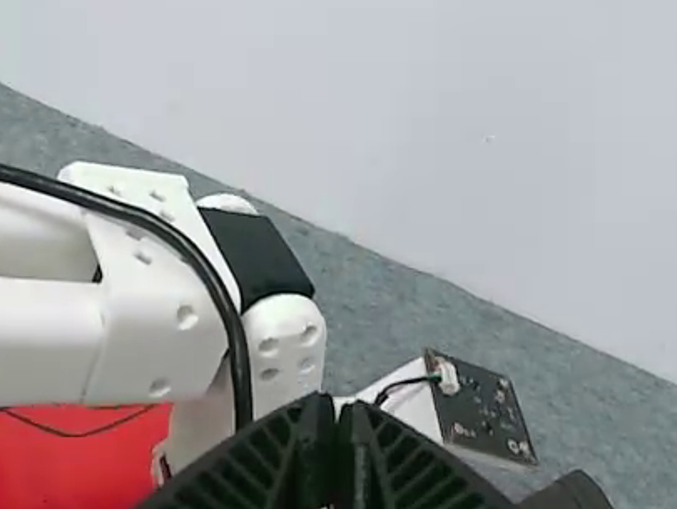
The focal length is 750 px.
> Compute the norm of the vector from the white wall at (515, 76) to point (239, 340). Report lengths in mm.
435 mm
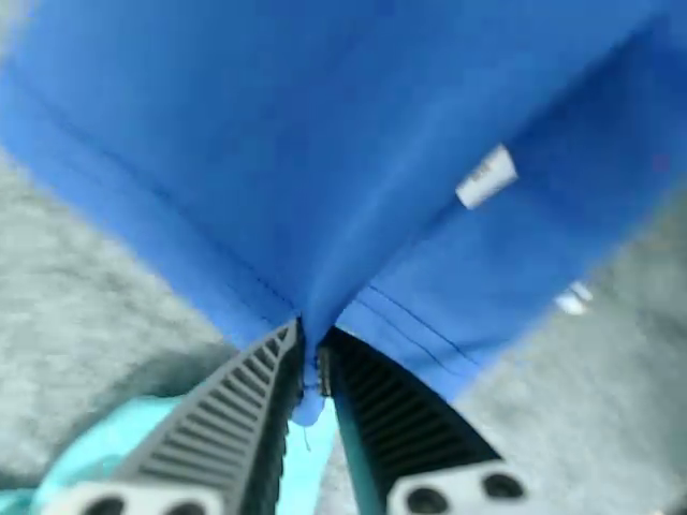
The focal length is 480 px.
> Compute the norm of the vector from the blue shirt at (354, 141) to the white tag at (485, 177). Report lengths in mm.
38 mm
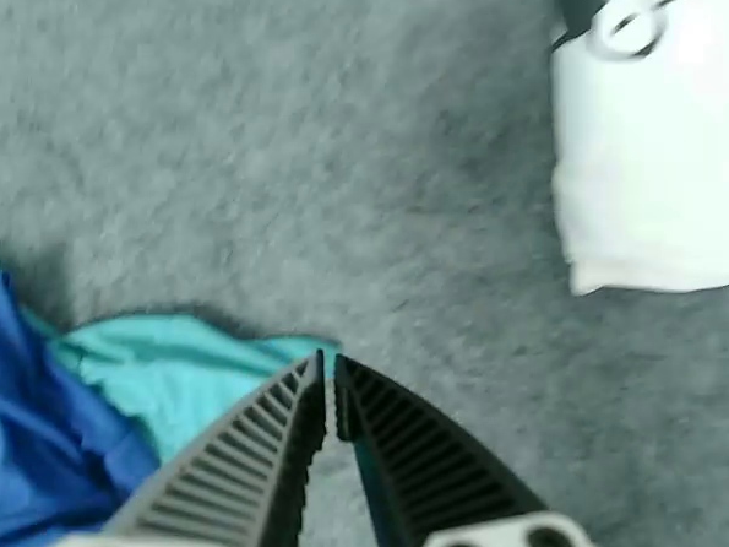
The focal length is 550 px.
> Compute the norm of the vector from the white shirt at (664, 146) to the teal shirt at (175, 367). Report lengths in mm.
239 mm
